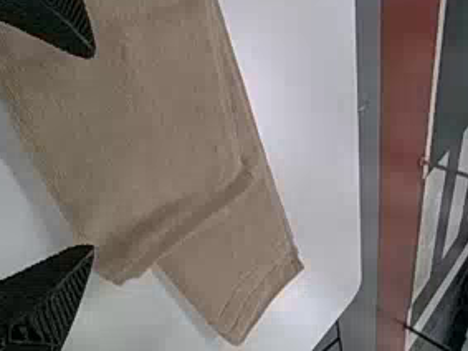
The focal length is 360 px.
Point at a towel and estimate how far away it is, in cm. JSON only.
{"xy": [134, 123], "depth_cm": 28.2}
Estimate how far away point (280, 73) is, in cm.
40.0
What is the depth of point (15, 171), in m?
0.243
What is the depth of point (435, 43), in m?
2.832
